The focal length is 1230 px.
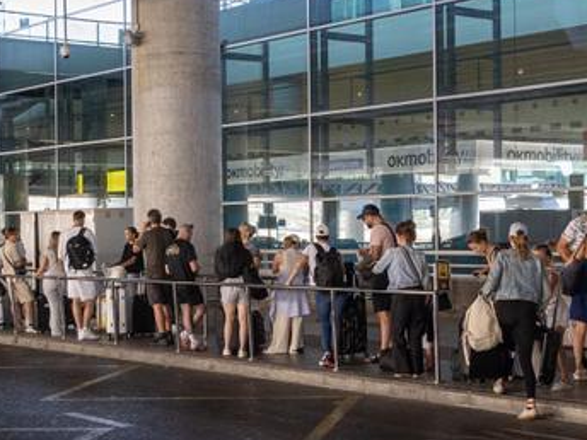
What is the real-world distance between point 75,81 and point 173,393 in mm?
19669

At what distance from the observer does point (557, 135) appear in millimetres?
20386

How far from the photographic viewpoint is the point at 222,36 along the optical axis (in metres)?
26.4

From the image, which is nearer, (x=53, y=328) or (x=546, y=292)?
(x=546, y=292)

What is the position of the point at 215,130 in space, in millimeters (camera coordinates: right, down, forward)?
(-1207, -1388, 19077)

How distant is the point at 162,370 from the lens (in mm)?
14612

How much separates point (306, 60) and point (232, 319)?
10606 millimetres

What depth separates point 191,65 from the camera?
18.9 m

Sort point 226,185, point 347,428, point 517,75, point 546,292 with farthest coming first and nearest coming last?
1. point 226,185
2. point 517,75
3. point 546,292
4. point 347,428

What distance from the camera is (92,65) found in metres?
30.4

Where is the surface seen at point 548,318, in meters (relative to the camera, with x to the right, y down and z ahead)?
(2.56, 0.99, 12.65)

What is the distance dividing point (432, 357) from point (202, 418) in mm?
3426

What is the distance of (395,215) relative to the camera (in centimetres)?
2297

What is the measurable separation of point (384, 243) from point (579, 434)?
418cm

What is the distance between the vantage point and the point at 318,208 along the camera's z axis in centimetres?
2434

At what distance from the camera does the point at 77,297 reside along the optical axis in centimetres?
1728

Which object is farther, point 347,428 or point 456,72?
point 456,72

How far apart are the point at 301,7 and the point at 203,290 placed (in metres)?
10.4

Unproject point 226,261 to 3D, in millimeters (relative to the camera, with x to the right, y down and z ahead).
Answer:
(-827, 512, 15056)

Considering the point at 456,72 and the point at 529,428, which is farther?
the point at 456,72

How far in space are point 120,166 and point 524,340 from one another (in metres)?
20.0

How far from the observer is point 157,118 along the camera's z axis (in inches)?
740

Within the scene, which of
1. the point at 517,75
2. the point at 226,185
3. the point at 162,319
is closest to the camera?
the point at 162,319
